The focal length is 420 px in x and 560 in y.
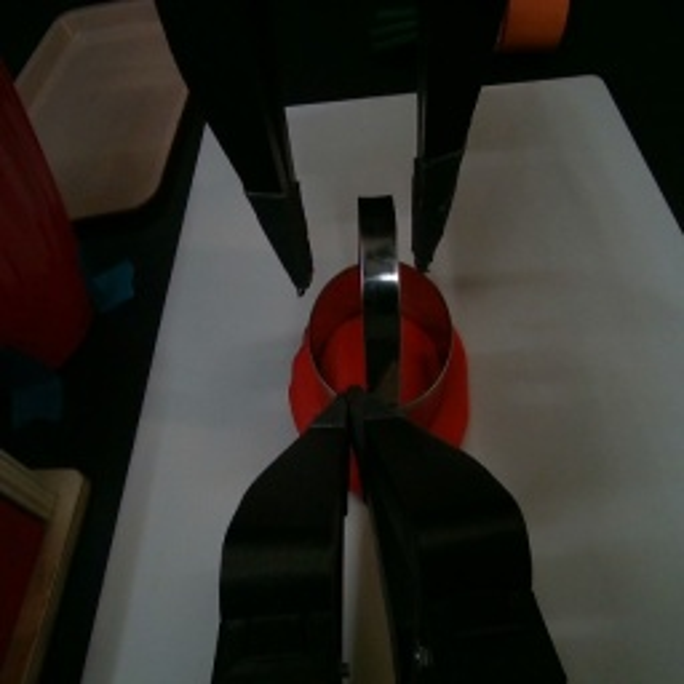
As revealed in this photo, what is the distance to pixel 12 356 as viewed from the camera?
7.26 inches

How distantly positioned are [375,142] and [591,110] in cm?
13.3

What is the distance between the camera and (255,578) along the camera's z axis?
0.070m

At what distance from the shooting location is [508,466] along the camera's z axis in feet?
0.520

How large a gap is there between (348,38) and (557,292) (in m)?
0.220

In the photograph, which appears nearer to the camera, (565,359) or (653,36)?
(565,359)

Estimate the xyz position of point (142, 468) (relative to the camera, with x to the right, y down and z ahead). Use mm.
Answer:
(-82, 39, 171)

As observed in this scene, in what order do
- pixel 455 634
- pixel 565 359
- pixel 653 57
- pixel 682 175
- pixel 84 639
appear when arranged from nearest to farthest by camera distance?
pixel 455 634 < pixel 84 639 < pixel 565 359 < pixel 682 175 < pixel 653 57

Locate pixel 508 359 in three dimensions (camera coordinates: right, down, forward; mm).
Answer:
(72, 5, 179)

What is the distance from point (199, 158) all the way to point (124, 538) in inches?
6.88

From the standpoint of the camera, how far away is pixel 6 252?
15.8cm

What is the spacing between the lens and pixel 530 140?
244mm

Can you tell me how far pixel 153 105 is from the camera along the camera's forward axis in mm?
294

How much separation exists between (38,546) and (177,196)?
0.508 feet

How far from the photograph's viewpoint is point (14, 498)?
148 mm

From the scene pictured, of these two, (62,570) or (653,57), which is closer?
(62,570)

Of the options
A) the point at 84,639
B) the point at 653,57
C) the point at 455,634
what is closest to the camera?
the point at 455,634

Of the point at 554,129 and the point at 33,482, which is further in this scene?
the point at 554,129

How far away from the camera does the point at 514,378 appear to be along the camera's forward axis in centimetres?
17.5

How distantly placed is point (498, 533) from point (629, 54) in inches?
12.36

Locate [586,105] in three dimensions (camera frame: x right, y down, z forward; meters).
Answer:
(0.150, -0.109, 0.254)

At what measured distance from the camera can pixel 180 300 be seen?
0.688ft

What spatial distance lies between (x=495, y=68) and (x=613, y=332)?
17.0cm
